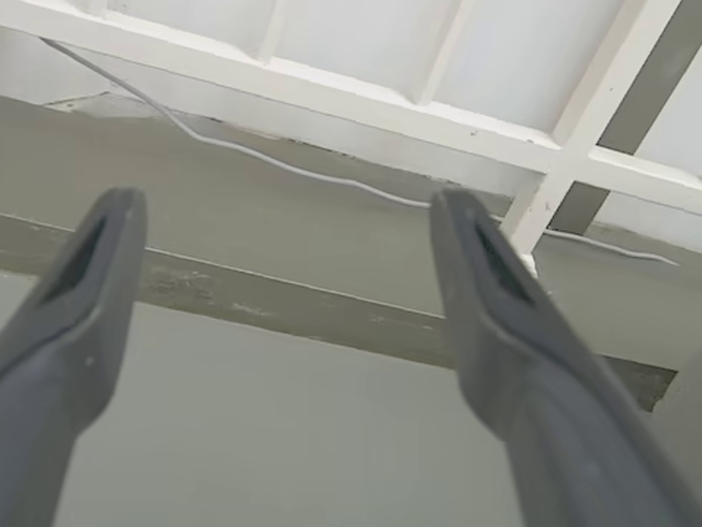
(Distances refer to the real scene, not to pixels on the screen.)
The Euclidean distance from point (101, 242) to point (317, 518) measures 61.2 cm.
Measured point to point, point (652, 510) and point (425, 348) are 79.7 cm apart.
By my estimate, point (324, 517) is 66.4 cm from the camera.
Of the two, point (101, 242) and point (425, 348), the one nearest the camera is point (101, 242).
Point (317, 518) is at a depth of 66.2 cm.
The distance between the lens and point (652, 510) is 6.7 cm.
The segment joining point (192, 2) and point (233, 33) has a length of 7.2 cm.
